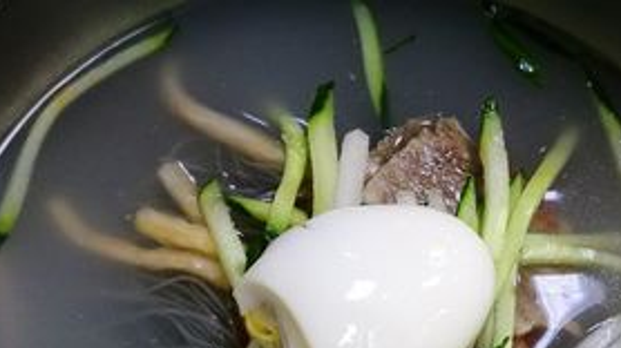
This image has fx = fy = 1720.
1. Camera-to-boiled egg half at (369, 302) range in metres? Round it. Tell me briefly.
Close to 0.35 meters.
2. How far apart are pixel (266, 322) and the julienned cucumber at (50, 121) in real space, point to point in metres? Round it. Tell me briefly.
Around 0.08 meters, point to point.
3. Could you estimate how far the julienned cucumber at (50, 121) is from the camera in metres? Round it. Answer in a sentence.
The depth is 0.39 meters.
4. how far away is pixel (322, 175) from the camera in this shot
Answer in metres. Round it. Answer in a sentence.
Pixel (322, 175) sits about 0.37 meters away.
